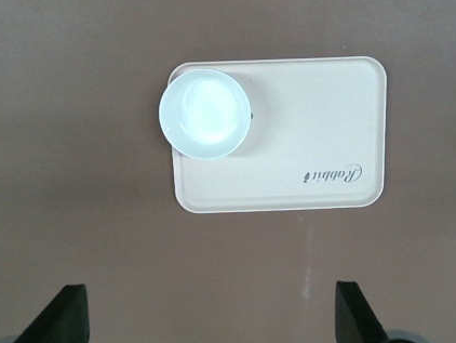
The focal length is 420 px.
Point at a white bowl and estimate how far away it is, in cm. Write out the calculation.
Location: (204, 105)
Edge pixels: (159, 114), (250, 114)
Size in pixels = 250 - 159 = 91 px
Physical size ≈ 11.8 cm
Distance from the camera = focal length × physical size / size in pixels = 420 × 11.8 / 91 = 54.5 cm
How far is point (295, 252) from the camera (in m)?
0.641
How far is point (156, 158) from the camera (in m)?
0.611
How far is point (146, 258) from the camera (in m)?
0.640
